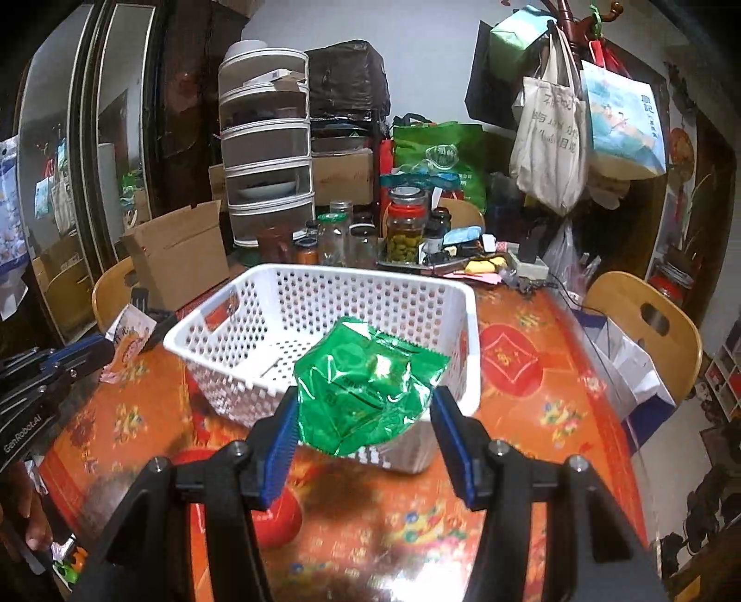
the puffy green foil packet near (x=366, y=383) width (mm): 57
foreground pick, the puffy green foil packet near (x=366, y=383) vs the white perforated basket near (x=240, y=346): puffy green foil packet
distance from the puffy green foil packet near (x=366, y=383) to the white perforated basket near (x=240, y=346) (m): 0.315
